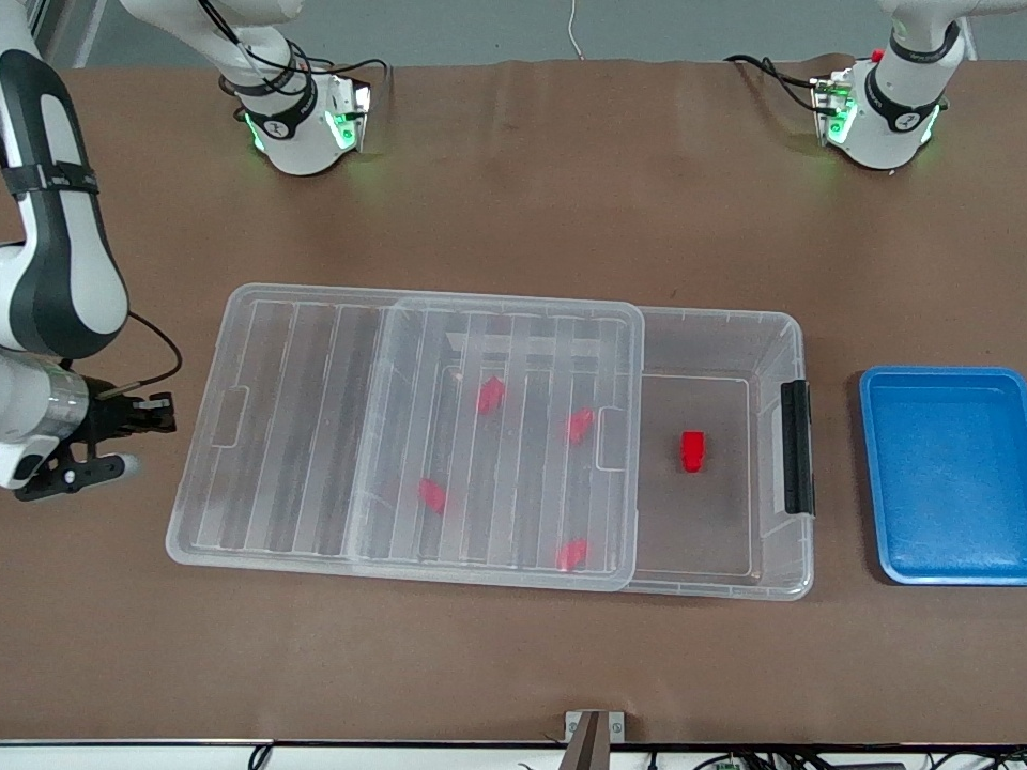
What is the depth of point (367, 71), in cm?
138.4
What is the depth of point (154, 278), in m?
1.233
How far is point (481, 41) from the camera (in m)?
2.473
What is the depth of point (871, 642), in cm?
100.1
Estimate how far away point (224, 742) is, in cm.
97.1
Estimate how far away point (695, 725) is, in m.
0.965
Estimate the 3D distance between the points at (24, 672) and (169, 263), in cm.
66.8
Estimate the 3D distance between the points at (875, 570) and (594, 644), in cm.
42.6
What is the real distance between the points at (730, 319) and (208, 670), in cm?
95.4
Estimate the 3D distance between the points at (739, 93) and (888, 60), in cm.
30.4
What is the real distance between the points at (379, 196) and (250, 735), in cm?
88.9
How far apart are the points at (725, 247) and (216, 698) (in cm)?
105.1
